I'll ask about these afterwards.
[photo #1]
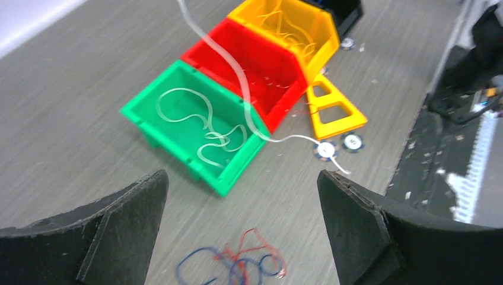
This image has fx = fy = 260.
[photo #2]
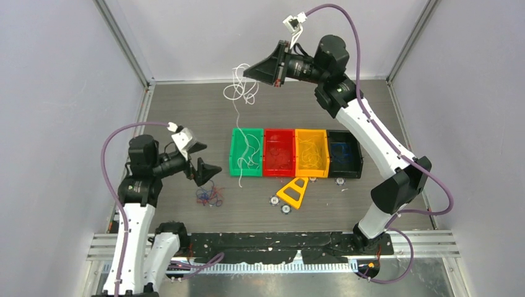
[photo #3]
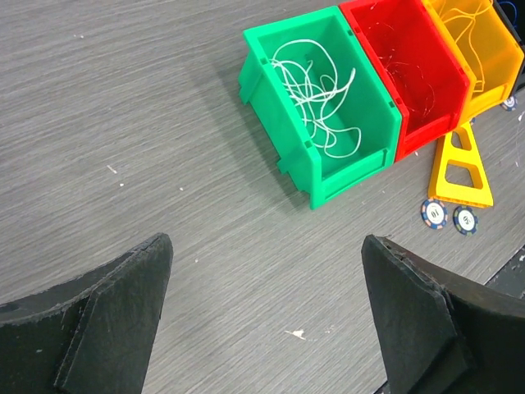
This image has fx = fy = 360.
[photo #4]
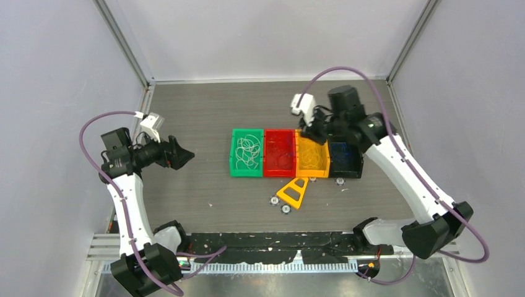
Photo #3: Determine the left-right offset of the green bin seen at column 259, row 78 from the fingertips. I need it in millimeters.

15 millimeters left.

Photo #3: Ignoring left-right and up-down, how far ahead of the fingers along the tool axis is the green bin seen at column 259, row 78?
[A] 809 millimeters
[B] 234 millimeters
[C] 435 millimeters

[B]

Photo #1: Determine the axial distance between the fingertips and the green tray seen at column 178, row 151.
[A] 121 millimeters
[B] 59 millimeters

[A]

